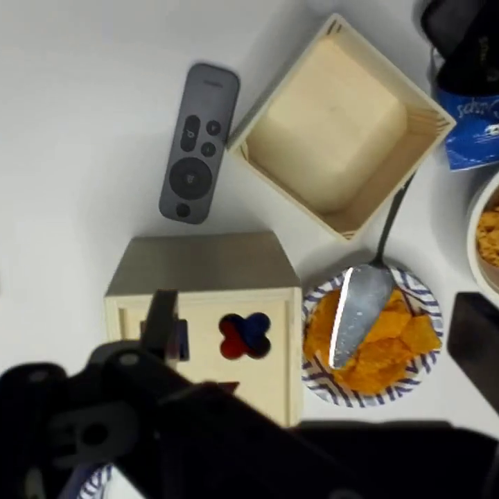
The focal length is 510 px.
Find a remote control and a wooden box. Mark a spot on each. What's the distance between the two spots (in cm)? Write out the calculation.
Remote control: pixel (211, 82), depth: about 44.1 cm
Wooden box: pixel (229, 272), depth: about 39.0 cm
Difference across the image: about 16.4 cm
Depth difference = 44.1 - 39.0 = 5.1 cm
Total distance = sqrt(difference across the image^2 + depth difference^2) = sqrt(16.4^2 + 5.1^2) = 17.2 cm
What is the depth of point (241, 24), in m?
0.433
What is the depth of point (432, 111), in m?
0.406
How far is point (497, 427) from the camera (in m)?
0.562
